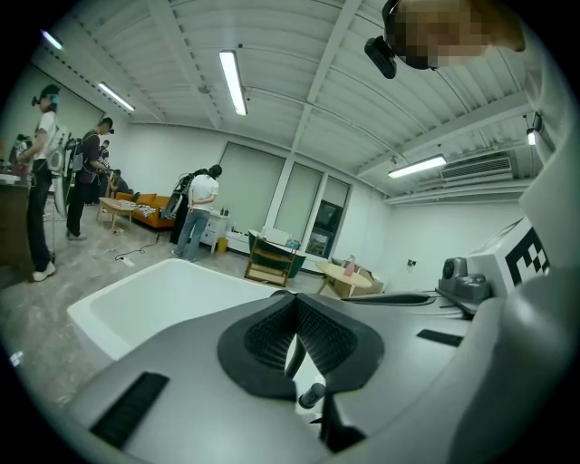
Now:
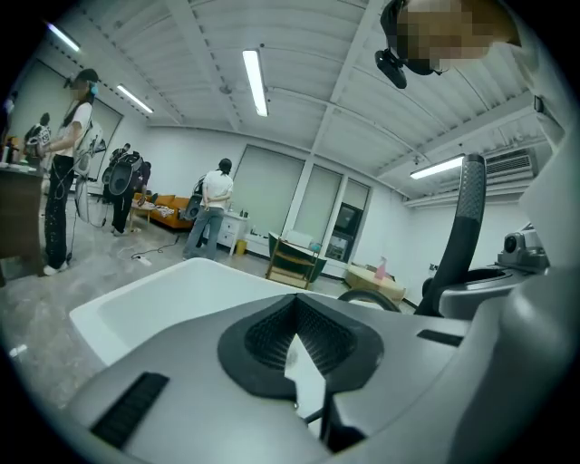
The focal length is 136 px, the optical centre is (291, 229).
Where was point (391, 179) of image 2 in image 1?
[371, 178]
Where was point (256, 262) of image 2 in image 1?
[237, 259]
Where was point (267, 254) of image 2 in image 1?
[248, 251]
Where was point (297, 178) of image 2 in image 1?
[277, 176]
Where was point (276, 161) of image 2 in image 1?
[257, 159]
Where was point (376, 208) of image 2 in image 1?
[356, 206]
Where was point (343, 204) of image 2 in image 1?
[323, 201]
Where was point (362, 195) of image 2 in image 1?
[342, 192]
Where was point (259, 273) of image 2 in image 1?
[239, 270]
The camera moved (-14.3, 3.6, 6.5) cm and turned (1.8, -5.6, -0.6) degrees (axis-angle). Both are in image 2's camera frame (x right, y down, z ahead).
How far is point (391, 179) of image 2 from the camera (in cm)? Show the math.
Same point in image 1: (371, 178)
Lens distortion: too large to triangulate
Estimated depth ≈ 280.8 cm
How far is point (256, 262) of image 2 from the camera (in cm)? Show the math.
Same point in image 1: (237, 259)
Lens distortion: small
With the camera's turn undone = (237, 259) rotated by (-1.8, 5.6, 0.6) degrees = (251, 262)
Parallax in x = 251 - 256 = -5 px, too small to triangulate
Estimated depth ≈ 259.5 cm
